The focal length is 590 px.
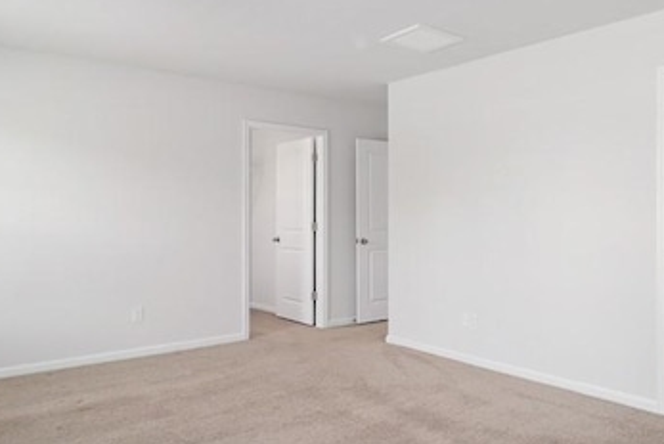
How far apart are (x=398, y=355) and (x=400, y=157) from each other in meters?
1.76

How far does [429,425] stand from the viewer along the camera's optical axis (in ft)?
10.7

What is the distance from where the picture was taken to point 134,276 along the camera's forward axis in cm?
528

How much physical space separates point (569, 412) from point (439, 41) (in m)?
2.58

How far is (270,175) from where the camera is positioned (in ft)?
26.2

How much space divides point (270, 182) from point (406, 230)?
308 centimetres

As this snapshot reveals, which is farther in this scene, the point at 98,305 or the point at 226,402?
the point at 98,305

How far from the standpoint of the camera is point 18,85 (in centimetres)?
482

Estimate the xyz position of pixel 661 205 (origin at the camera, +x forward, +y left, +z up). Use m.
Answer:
(3.25, -1.95, 0.10)

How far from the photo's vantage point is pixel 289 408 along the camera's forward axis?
372 centimetres

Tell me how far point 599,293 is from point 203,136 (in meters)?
3.68

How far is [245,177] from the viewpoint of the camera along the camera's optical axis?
5.80 meters

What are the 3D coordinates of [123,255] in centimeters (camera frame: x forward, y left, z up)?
(524, 166, -28)

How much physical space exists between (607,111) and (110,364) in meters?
4.21

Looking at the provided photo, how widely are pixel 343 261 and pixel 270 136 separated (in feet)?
7.49

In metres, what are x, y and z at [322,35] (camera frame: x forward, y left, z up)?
(4.10, 0.04, 1.26)

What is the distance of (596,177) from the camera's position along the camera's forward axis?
3638 millimetres

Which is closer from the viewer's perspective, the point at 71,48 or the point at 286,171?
the point at 71,48

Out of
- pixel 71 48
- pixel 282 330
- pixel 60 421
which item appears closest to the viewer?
pixel 60 421

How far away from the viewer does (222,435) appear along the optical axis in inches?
131

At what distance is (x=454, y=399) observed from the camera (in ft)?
12.2

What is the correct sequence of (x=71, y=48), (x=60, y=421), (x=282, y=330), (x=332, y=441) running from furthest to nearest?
(x=282, y=330)
(x=71, y=48)
(x=60, y=421)
(x=332, y=441)

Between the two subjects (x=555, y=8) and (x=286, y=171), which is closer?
(x=555, y=8)
